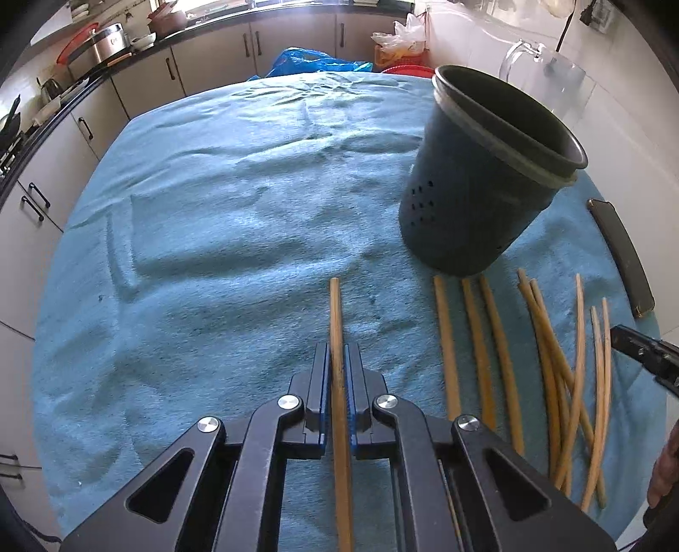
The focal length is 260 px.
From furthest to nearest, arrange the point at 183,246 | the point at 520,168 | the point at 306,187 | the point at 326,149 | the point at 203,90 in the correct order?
the point at 203,90, the point at 326,149, the point at 306,187, the point at 183,246, the point at 520,168

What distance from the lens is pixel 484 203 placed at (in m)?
0.098

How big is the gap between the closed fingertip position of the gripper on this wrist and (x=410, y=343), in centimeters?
3.9

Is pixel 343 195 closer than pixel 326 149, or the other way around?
pixel 343 195

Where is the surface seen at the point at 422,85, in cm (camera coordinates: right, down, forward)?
(12.5, -28.8, 28.6)

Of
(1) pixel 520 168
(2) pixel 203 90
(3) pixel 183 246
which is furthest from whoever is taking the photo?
(2) pixel 203 90

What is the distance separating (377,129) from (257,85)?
202 millimetres

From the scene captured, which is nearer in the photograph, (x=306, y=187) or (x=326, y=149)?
(x=306, y=187)

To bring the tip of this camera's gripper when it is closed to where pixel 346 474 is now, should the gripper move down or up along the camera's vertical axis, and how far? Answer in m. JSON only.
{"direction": "down", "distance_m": 0.058}

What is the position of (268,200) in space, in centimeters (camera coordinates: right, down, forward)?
(-4.8, -5.8, 17.2)

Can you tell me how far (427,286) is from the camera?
0.148m

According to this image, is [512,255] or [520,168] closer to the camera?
[520,168]

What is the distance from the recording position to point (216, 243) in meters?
0.156

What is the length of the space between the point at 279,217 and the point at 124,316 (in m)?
0.128

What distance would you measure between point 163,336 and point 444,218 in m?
0.169

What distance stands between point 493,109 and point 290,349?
0.577 feet

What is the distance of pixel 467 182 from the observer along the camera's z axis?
0.095m

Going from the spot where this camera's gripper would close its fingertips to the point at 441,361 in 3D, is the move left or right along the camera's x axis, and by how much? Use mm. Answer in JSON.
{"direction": "right", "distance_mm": 57}

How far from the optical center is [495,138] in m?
0.070

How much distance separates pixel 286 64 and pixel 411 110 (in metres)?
0.540

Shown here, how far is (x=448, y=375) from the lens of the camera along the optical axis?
0.124 m

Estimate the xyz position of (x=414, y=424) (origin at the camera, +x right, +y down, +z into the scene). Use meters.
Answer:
(0.023, 0.042, 0.067)

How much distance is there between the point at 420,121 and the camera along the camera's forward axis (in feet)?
0.762

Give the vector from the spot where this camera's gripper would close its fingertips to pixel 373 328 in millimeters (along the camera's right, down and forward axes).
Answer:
(20, -11, 6)

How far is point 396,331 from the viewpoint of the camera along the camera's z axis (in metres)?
0.136

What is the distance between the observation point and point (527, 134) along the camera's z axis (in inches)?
3.94

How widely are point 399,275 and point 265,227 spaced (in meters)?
0.089
